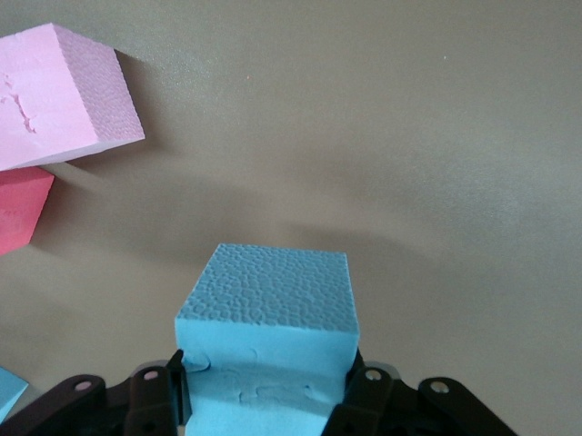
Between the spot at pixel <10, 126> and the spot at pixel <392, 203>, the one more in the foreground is the spot at pixel <10, 126>.
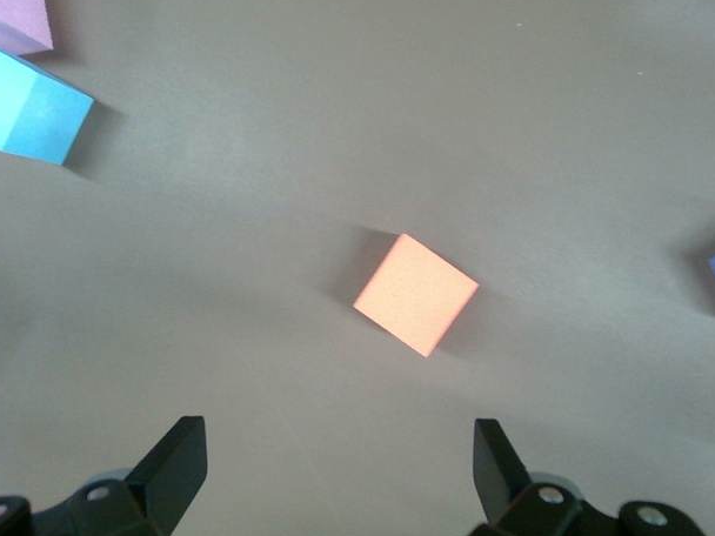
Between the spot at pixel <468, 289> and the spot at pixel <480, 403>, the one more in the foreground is the spot at pixel <468, 289>.
